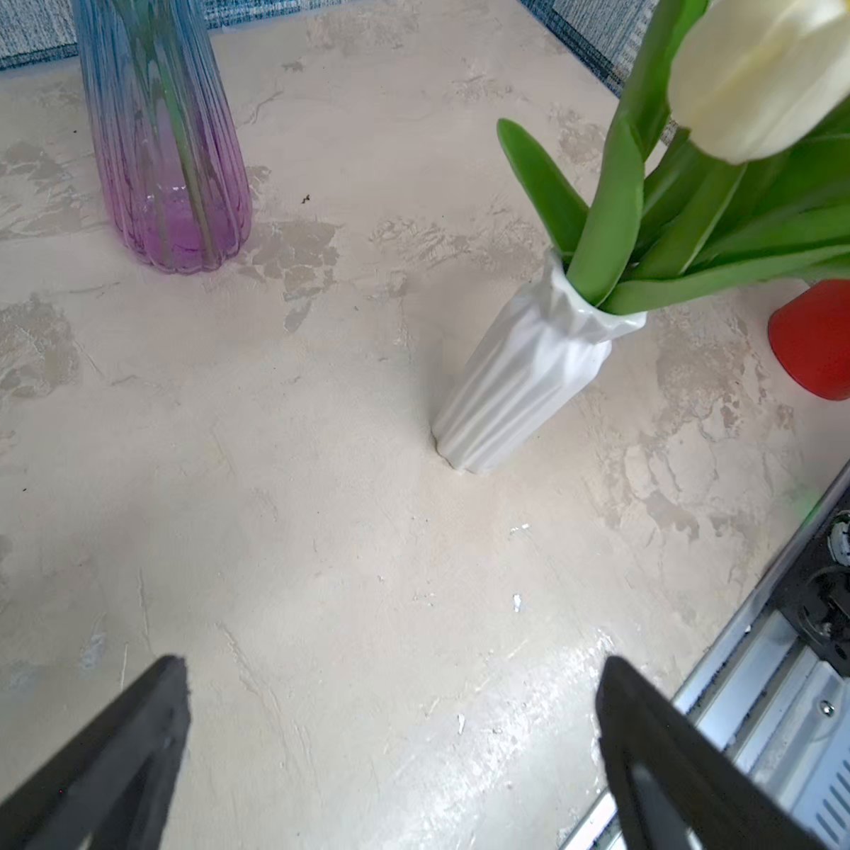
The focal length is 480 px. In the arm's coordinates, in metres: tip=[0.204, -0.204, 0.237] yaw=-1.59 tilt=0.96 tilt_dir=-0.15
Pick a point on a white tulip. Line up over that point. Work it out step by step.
White tulip: at (771, 60)
Spot straight below the gripper: (327, 679)
Offset right in the image: about 0.066 m
Offset up in the image: about 0.106 m
Image right, in the arm's axes = (cos(yaw), sin(yaw)) = (cos(-1.59), sin(-1.59)) = (-0.019, -1.000)
Image up, in the arm's axes = (-sin(yaw), cos(yaw)) = (1.000, -0.019)
Move = offset right * image right + offset up * image up = 0.066 * (-0.019, -1.000) + 0.106 * (1.000, -0.019) = (0.105, -0.068) m
Target = tip + move = (0.204, -0.204) + (0.105, -0.068) = (0.309, -0.272) m
Distance to move = sqrt(0.105^2 + (-0.068)^2) = 0.125 m
Lined up before moving (within 0.02 m)? 0.125 >= 0.02, so no
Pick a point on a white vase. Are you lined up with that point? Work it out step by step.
White vase: at (544, 346)
Spot straight below the gripper: (327, 679)
Offset right in the image: about 0.085 m
Offset up in the image: about 0.135 m
Image right, in the arm's axes = (cos(yaw), sin(yaw)) = (cos(-1.59), sin(-1.59)) = (-0.019, -1.000)
Image up, in the arm's axes = (-sin(yaw), cos(yaw)) = (1.000, -0.019)
Move = offset right * image right + offset up * image up = 0.085 * (-0.019, -1.000) + 0.135 * (1.000, -0.019) = (0.133, -0.088) m
Target = tip + move = (0.204, -0.204) + (0.133, -0.088) = (0.337, -0.292) m
Distance to move = sqrt(0.133^2 + (-0.088)^2) = 0.159 m
Lined up (within 0.02 m)? 0.159 >= 0.02, so no
